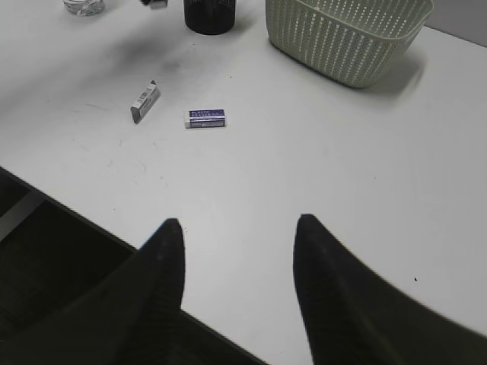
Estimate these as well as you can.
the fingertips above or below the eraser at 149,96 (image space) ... below
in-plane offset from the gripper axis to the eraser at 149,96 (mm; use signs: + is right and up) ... -104, -34
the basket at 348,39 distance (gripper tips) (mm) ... 391
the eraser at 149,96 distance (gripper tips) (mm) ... 363
